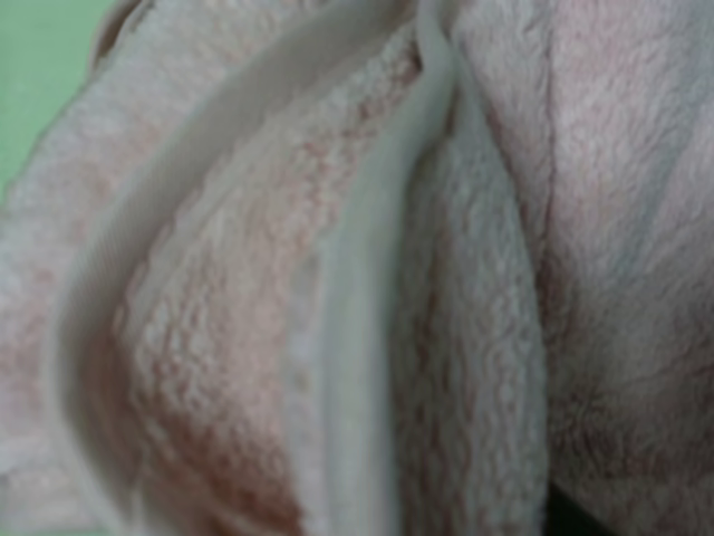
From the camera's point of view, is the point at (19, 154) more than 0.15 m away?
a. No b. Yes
b
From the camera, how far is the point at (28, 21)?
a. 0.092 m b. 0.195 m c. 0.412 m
b
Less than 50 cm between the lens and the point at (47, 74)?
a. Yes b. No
a
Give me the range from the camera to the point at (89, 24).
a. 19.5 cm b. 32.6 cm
a
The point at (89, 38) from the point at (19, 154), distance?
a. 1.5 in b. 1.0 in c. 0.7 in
a
